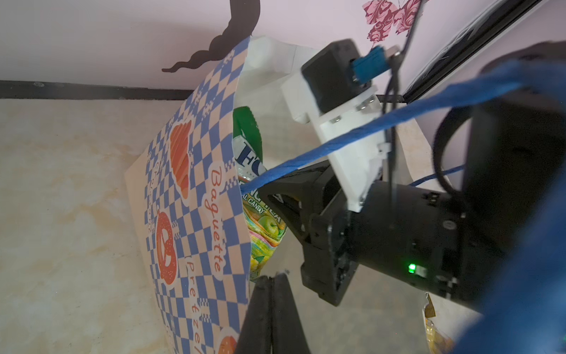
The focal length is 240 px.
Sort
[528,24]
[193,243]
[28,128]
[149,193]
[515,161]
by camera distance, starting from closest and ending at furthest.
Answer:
[515,161]
[193,243]
[149,193]
[28,128]
[528,24]

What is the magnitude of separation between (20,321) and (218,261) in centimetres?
31.2

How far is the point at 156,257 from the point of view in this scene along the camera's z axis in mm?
198

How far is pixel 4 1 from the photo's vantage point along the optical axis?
26.0cm

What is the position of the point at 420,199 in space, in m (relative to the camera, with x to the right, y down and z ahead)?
(0.083, 0.012, 0.151)

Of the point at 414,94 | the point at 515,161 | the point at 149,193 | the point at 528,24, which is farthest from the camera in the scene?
the point at 414,94

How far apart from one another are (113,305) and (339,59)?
14.30 inches

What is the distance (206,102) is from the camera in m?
0.14

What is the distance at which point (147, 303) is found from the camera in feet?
1.02

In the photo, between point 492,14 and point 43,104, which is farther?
point 492,14

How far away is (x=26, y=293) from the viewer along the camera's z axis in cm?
26.8

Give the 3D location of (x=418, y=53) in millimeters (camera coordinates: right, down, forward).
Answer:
(368, -317, 640)

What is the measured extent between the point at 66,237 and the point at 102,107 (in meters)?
0.20

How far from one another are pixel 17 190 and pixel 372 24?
0.67 metres

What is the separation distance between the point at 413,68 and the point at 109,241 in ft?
2.68

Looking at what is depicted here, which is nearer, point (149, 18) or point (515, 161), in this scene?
point (515, 161)

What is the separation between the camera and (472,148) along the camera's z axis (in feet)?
0.34

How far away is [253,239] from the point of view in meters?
0.25

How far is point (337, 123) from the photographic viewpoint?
0.468 feet

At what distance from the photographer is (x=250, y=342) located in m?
0.07

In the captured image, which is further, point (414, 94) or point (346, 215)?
point (414, 94)

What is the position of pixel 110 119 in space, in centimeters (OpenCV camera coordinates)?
(-28.8, -9.1, 37.0)

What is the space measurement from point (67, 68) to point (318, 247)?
480mm
